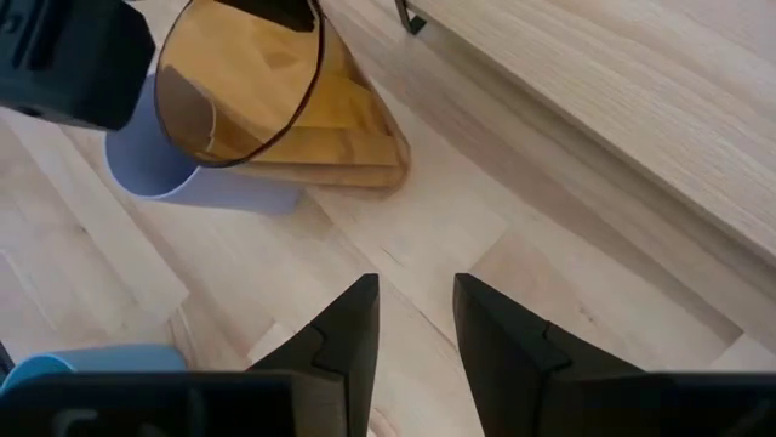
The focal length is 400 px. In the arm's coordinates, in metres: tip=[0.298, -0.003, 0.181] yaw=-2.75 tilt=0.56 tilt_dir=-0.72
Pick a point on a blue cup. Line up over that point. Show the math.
Blue cup: pixel (127, 357)
Going straight down, the gripper lands at: (469, 281)
Gap right in the image ~ -0.248 m
Gap up in the image ~ -0.059 m
Image right, in the arm's axes = (cos(yaw), sin(yaw)) = (cos(-2.75), sin(-2.75)) = (-0.924, -0.382)
Image up, in the arm's axes = (-sin(yaw), cos(yaw)) = (0.382, -0.924)
Move = gap right * image right + gap up * image up = -0.248 * (-0.924, -0.382) + (-0.059) * (0.382, -0.924) = (0.207, 0.149) m
Target = tip + move = (0.298, -0.003) + (0.207, 0.149) = (0.505, 0.146) m
Length of the move = sqrt(0.207**2 + 0.149**2) = 0.255 m
Lined up already (within 0.02 m)? 0.255 >= 0.02, so no
